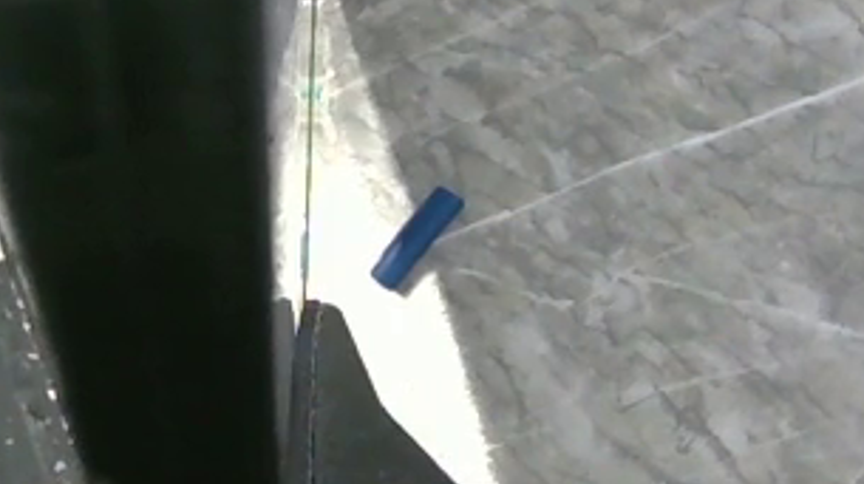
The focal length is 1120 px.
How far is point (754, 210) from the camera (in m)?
0.336
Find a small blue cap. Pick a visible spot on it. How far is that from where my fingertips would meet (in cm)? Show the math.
Where the fingertips would meet: pixel (282, 331), depth ≈ 14.9 cm
Small blue cap: pixel (417, 239), depth ≈ 39.4 cm
Forward = object depth - fingertip depth = 39.4 - 14.9 = 24.5 cm
Right of the fingertips ≈ 3.9 cm
Down from the fingertips ≈ -0.2 cm
Distance = sqrt(forward^2 + right^2 + down^2) = sqrt(24.5^2 + 3.9^2 + (-0.2)^2) = 24.8 cm
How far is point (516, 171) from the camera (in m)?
0.386
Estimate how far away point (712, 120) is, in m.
0.353
